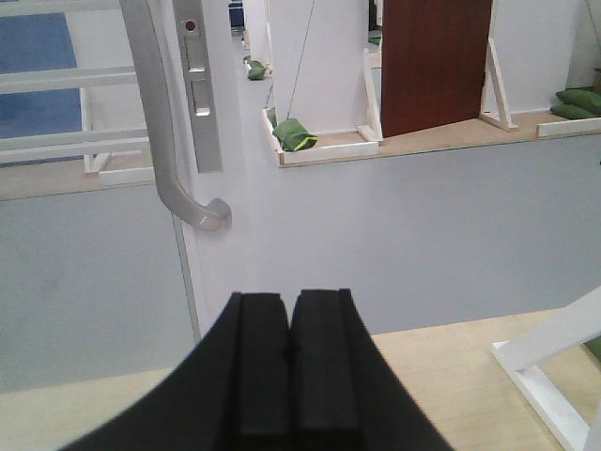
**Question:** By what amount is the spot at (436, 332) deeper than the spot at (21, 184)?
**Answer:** 3.1 feet.

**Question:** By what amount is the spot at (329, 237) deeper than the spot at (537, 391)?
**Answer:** 2.9 feet.

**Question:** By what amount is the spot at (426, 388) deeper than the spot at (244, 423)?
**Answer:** 3.8 feet.

